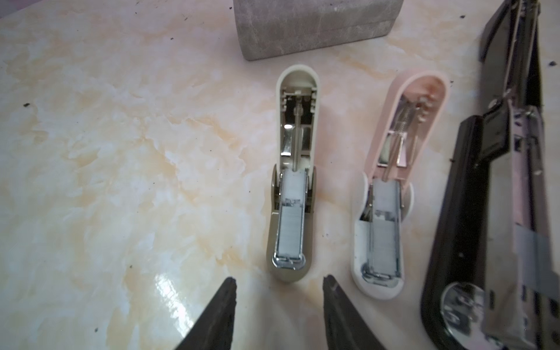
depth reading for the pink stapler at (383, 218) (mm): 114
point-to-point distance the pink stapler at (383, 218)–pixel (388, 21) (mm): 192
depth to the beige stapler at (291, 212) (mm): 117
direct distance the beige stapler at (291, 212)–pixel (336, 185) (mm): 44
